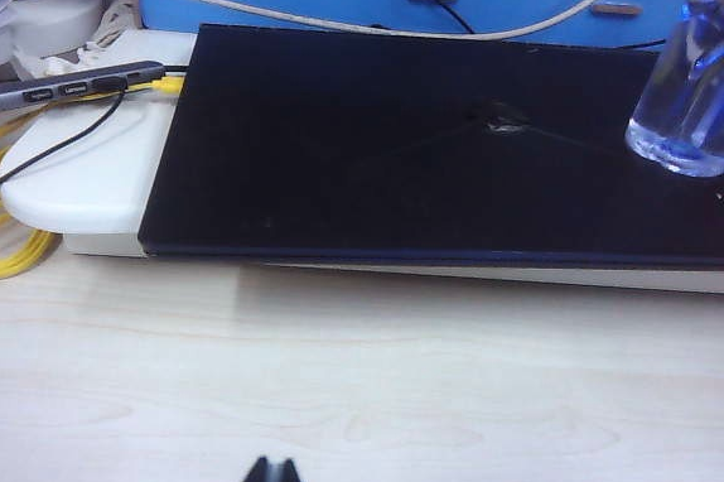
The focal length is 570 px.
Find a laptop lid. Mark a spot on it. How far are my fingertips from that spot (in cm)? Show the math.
Where the fingertips would meet: at (275, 468), depth ≈ 9.5 cm
Laptop lid: at (421, 149), depth ≈ 29.1 cm
Forward = object depth − fingertip depth = 29.1 − 9.5 = 19.6 cm
Right of the fingertips ≈ 5.5 cm
Down from the fingertips ≈ -8.3 cm
Distance = √(forward² + right² + down²) = √(19.6² + 5.5² + (-8.3)²) = 22.0 cm
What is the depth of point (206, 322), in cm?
28.7
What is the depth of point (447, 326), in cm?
29.7
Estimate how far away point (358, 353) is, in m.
0.278
